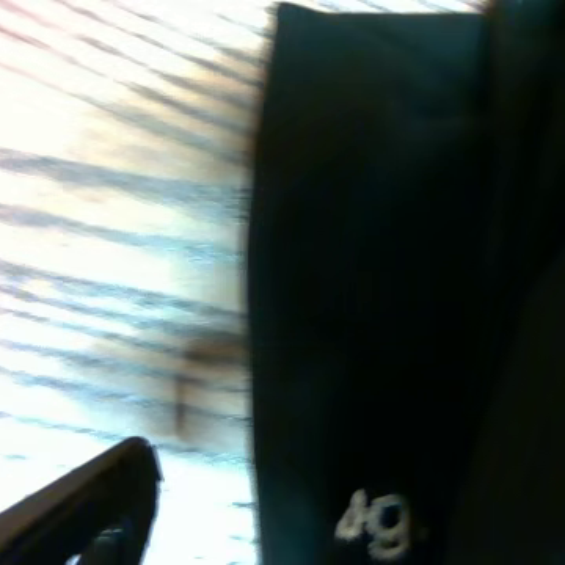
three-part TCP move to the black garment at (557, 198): 3.9 centimetres right, 4.4 centimetres up and 2.6 centimetres forward
